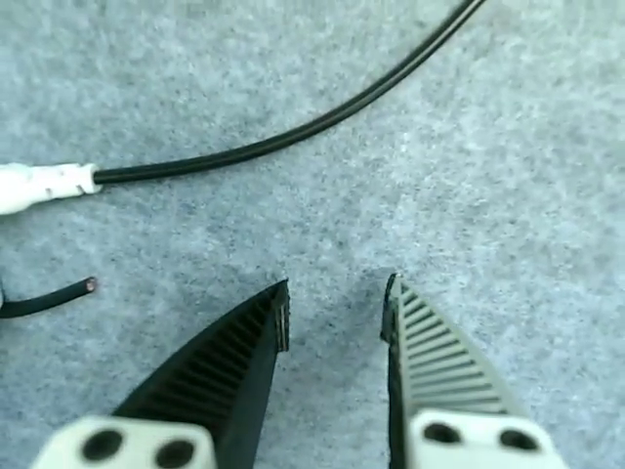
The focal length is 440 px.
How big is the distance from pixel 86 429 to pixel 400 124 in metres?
0.093

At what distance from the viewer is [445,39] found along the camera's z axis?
0.335 ft

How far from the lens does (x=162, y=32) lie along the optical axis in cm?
10.3

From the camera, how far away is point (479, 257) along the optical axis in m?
0.127

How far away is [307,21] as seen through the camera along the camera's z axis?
0.102 metres

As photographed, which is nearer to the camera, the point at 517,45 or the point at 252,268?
the point at 517,45

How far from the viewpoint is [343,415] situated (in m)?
0.153

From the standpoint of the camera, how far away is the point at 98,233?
0.125 m

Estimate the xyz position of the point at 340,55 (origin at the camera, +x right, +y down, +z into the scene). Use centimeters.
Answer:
(0.7, -4.2, 10.5)

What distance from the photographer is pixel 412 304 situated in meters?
0.111

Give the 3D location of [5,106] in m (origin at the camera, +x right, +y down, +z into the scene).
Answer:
(-0.077, -0.032, 0.111)

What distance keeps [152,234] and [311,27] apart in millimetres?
69

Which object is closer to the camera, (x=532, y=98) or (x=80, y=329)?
(x=532, y=98)

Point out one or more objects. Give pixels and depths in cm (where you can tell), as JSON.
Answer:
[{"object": "white strain relief", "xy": [44, 182], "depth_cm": 10.7}, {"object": "black cord", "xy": [290, 138]}]

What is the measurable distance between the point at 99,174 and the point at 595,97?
0.124 metres

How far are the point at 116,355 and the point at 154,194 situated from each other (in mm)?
59

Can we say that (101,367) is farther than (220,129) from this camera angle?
Yes

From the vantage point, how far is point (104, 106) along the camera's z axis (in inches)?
4.34
